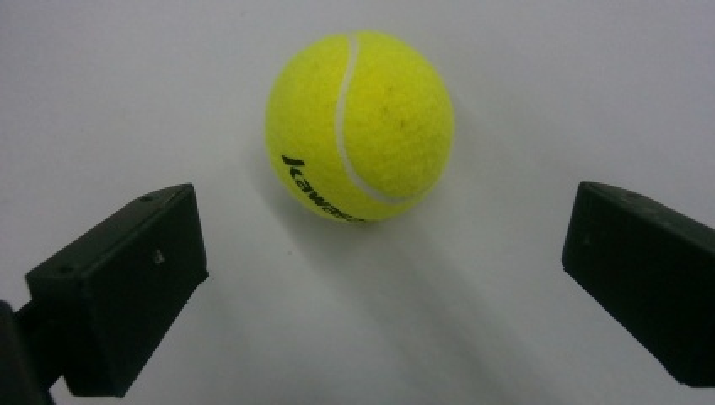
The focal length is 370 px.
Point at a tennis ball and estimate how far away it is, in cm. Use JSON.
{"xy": [361, 117], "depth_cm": 10.4}
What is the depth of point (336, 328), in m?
0.14
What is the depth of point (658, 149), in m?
0.17
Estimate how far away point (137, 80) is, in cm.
18.7
